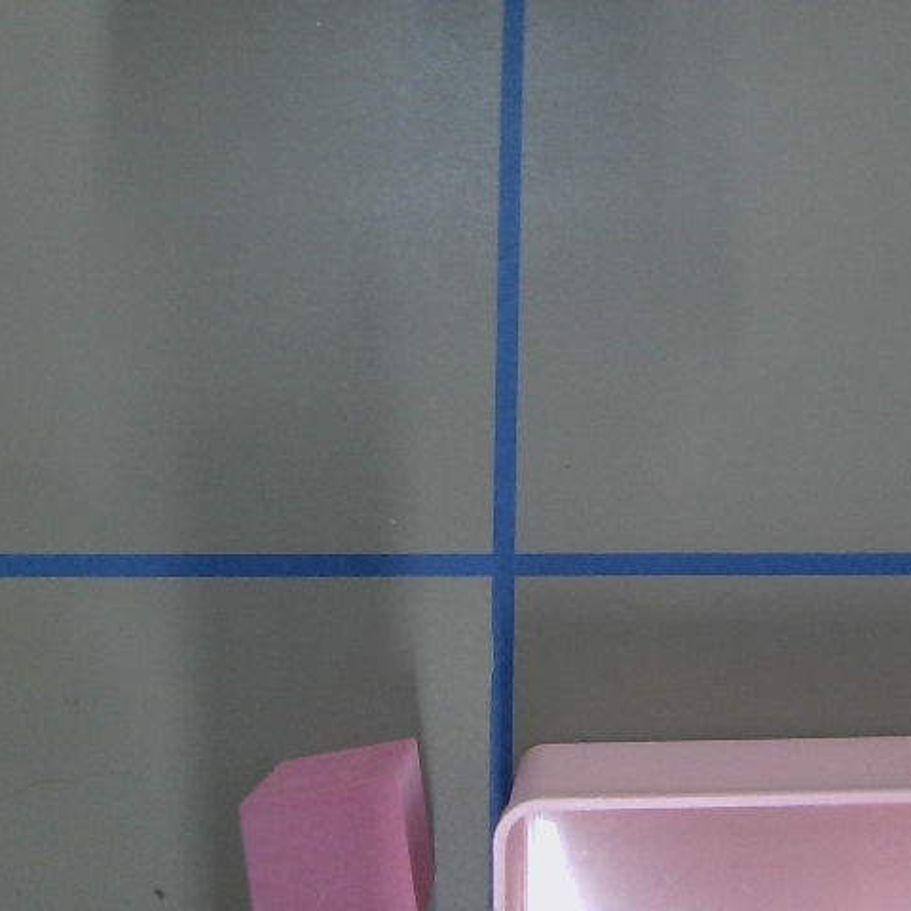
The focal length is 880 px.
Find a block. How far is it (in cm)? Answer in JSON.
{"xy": [334, 826], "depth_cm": 32.4}
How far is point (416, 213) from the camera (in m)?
0.398
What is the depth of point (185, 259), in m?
0.397
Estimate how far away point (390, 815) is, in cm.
32.4
